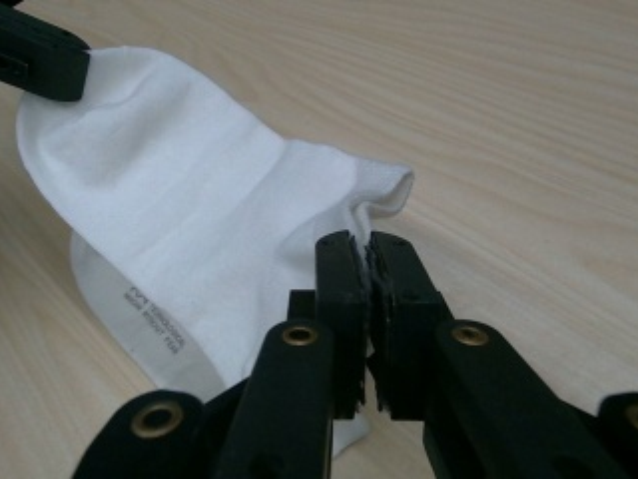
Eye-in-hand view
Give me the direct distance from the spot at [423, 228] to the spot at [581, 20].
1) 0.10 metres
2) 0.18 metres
2
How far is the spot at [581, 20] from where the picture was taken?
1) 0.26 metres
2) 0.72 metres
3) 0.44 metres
1
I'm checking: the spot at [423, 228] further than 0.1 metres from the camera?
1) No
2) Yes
2
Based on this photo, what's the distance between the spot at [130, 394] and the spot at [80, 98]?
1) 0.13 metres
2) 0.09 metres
1
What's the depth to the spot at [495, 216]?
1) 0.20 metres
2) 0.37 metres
1
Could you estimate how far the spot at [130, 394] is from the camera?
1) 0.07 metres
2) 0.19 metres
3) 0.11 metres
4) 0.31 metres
2
